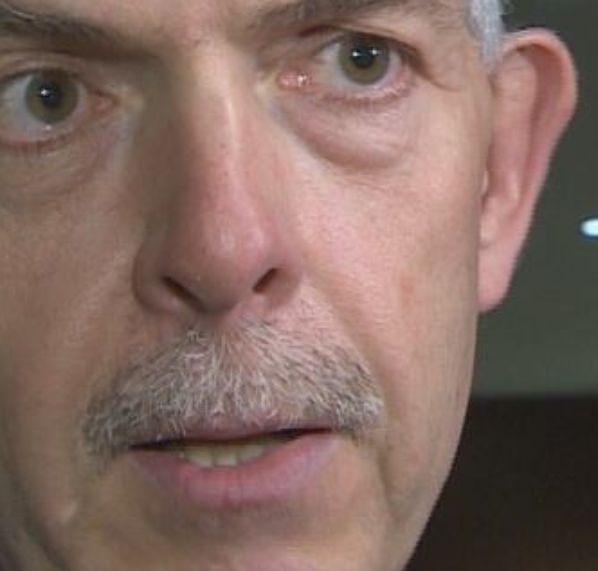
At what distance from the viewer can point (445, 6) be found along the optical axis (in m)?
1.73

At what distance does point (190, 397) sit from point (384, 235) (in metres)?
0.12

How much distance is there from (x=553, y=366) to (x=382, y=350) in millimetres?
14438

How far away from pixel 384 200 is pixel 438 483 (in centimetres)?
11

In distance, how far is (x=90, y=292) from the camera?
5.23 ft

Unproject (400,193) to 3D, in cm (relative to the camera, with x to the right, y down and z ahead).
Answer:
(4, -3, 168)

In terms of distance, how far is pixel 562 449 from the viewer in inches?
695

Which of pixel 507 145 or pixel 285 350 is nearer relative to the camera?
pixel 285 350

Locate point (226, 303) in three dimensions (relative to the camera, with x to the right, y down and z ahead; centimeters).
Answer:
(-2, 1, 155)

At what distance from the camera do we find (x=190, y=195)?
1562mm

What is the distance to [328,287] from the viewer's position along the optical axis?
161 cm

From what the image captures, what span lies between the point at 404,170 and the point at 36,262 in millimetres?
147

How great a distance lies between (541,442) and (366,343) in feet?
52.5

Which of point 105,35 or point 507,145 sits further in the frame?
point 507,145

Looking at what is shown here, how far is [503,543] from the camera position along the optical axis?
1751 centimetres

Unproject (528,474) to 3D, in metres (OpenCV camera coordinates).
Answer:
(0.83, 0.68, 17.59)

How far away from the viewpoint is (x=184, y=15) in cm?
159

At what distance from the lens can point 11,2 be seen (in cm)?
161

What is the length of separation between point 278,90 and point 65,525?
16 centimetres

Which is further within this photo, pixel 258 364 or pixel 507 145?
pixel 507 145

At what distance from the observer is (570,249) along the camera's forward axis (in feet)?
39.7
